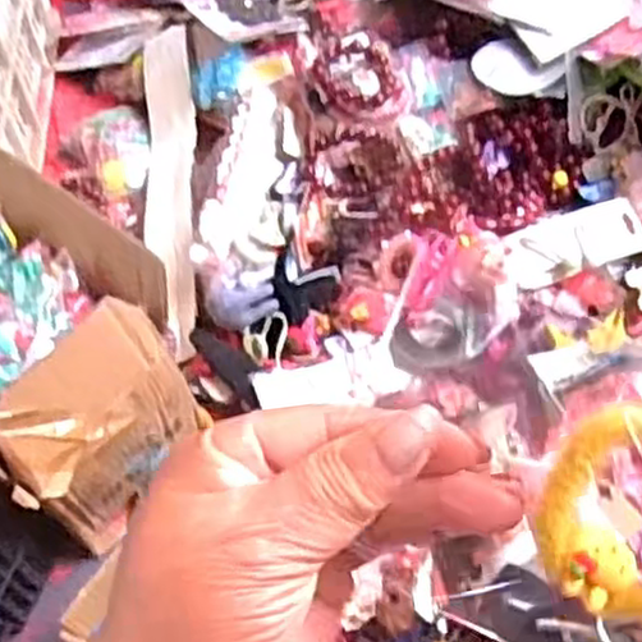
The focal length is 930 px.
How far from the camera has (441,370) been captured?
2.921 ft

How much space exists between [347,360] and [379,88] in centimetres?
27.4

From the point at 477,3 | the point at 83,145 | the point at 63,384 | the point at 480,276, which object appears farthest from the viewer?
the point at 83,145

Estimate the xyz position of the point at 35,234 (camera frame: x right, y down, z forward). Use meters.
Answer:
(-0.232, -0.068, 0.787)

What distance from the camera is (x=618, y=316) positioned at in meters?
0.87

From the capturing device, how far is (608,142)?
97.5 centimetres

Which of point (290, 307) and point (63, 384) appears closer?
point (63, 384)

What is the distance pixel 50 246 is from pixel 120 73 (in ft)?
1.60

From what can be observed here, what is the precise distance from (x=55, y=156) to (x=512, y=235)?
1.829 ft

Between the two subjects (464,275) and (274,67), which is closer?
(464,275)

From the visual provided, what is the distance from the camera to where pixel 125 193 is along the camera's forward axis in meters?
1.06

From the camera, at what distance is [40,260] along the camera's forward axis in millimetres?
769

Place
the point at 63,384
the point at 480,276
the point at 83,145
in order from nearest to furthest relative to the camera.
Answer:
the point at 63,384
the point at 480,276
the point at 83,145

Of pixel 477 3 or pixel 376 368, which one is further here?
pixel 477 3

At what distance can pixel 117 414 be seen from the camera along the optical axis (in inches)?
28.85

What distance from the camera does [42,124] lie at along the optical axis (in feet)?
3.81

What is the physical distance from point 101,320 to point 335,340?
29.1 centimetres

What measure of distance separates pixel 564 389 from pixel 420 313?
172mm

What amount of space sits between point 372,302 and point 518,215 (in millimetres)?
178

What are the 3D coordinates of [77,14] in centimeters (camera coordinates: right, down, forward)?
(-30.8, -38.5, 125.5)

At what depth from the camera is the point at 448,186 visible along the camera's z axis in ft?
3.10

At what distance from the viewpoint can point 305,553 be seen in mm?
231

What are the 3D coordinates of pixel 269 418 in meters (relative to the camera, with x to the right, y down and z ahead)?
(-0.014, 0.027, 0.254)
